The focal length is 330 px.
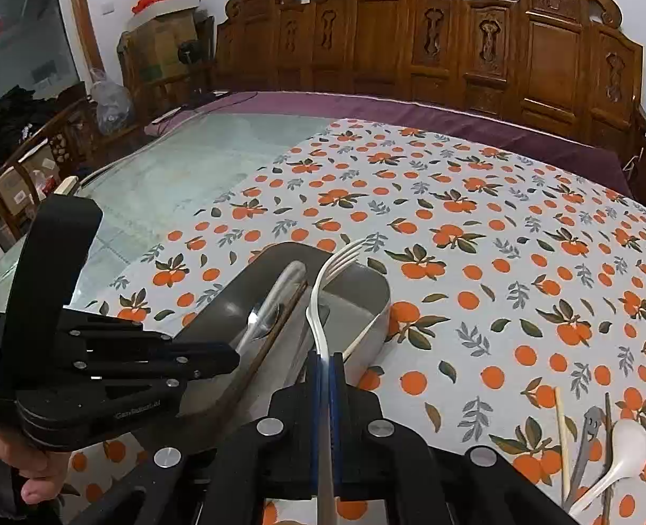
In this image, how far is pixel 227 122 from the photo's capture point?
81.7 centimetres

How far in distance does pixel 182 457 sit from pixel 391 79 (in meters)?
1.395

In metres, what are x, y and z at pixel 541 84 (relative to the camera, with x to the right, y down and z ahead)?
(0.758, -0.639, 0.832)

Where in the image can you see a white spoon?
(617,455)

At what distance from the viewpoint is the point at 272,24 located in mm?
1350

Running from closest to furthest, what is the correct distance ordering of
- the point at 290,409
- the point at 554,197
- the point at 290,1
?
the point at 290,409
the point at 554,197
the point at 290,1

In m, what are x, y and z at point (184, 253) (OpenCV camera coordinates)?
(-0.177, -0.013, 0.394)

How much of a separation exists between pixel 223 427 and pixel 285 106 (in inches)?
50.32

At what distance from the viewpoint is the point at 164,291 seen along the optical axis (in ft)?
1.139

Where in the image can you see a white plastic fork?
(315, 299)

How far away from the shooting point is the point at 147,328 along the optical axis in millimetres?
308

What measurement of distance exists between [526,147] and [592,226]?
0.575 m

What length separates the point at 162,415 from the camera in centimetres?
13.4

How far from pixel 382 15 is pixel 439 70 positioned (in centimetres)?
34.6

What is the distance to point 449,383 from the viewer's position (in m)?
0.231

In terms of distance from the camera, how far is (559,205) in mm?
390

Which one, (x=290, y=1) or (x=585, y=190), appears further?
(x=290, y=1)

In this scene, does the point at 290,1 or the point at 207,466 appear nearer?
the point at 207,466

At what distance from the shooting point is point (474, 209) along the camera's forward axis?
393 millimetres
